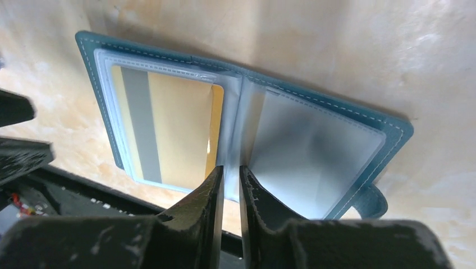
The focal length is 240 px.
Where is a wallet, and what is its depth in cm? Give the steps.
Location: (198, 114)
Endpoints: (98, 103), (384, 166)
Apparent span = sqrt((384 - 98)^2 + (166 - 103)^2) = 293 px
Physical span ≈ 15.8 cm
Depth = focal length * physical span / apparent span = 240 * 15.8 / 293 = 12.9 cm
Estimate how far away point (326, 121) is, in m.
0.110
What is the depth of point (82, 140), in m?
0.206
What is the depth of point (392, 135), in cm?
10.5
